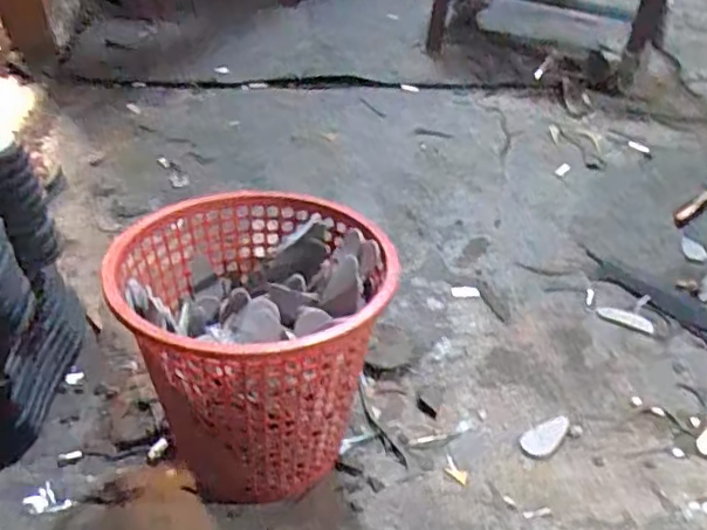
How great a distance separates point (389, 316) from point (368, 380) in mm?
118

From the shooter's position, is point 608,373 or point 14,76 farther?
point 14,76

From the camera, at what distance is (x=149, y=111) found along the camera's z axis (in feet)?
3.903

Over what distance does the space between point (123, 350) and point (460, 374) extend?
426 millimetres

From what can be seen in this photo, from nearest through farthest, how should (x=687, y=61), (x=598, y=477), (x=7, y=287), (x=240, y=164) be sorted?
(x=7, y=287) < (x=598, y=477) < (x=240, y=164) < (x=687, y=61)

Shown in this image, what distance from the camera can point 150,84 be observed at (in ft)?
4.095

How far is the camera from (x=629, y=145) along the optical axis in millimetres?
1174

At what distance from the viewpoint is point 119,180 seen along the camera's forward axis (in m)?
1.065

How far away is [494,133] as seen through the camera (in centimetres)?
117.6

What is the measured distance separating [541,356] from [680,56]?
2.976 feet

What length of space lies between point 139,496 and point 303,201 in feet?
1.137

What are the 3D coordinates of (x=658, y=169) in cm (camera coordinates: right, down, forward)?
(51.3, -16.1, 112.1)

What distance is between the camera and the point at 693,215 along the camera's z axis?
3.355 feet

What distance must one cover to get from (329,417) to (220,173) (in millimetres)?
641

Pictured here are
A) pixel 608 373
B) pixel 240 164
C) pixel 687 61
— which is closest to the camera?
pixel 608 373

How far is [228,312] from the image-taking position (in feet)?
1.975

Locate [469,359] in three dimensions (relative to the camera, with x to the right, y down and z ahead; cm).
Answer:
(14.7, 12.0, 84.3)

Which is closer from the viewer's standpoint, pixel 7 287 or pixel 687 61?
pixel 7 287

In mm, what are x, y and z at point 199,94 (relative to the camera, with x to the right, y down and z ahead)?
(-291, -323, 1273)

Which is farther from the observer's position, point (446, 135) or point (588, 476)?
point (446, 135)

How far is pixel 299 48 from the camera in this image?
146.1 centimetres

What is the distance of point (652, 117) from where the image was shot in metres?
1.244

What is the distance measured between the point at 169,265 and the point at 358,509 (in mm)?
312
